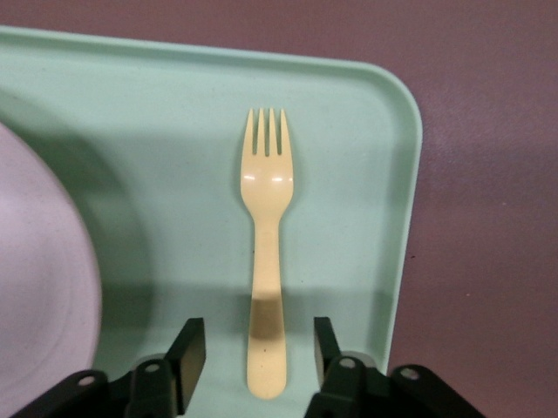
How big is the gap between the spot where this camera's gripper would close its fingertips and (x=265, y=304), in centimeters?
1.6

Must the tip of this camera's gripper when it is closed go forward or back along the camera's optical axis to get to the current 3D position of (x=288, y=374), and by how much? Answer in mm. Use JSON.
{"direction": "forward", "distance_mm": 27}

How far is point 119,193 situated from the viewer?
17.0 centimetres

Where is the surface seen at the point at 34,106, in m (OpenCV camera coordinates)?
(-0.119, -0.050, 0.161)

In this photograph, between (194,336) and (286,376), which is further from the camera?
(286,376)

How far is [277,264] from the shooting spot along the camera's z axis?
175mm

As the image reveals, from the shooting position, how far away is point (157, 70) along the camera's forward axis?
0.161 meters

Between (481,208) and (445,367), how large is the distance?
0.317ft

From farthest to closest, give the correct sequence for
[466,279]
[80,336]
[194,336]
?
[466,279] → [80,336] → [194,336]

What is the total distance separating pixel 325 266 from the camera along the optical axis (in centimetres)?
18.1

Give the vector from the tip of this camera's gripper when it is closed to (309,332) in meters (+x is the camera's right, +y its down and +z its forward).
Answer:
(0.027, 0.008, 0.023)

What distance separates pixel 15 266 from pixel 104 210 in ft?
0.171

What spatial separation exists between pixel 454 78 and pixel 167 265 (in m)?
0.177

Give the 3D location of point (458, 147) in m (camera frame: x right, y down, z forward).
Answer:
(0.093, -0.033, 0.177)

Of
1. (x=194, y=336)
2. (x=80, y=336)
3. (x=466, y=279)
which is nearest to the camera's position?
(x=194, y=336)

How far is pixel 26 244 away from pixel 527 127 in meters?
0.265

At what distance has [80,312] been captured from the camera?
0.548ft

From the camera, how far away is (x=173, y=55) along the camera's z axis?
158 mm

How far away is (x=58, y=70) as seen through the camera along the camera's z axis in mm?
158

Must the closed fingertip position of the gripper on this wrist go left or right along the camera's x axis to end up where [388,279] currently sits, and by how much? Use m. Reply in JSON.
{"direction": "right", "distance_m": 0.068}

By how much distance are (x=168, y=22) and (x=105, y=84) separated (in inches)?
1.67

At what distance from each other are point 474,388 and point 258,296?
5.73 inches

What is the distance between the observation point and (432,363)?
0.647 feet

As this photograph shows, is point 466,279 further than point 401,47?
Yes

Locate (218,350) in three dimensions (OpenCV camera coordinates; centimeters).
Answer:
(-3.5, 7.8, 18.6)

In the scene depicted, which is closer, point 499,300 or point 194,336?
point 194,336

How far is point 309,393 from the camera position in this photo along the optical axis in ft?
0.633
